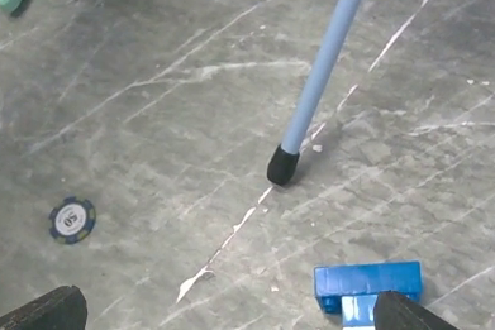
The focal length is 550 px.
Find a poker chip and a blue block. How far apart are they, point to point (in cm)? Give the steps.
Poker chip: pixel (74, 214), depth ≈ 43.5 cm
Blue block: pixel (342, 281), depth ≈ 33.8 cm
Difference in the image plane ≈ 20.1 cm
Depth difference = 43.5 - 33.8 = 9.7 cm
Total distance = sqrt(difference in the image plane^2 + depth difference^2) = sqrt(20.1^2 + 9.7^2) = 22.3 cm
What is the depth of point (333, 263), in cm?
37.6
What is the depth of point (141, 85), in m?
0.470
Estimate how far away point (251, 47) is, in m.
0.458
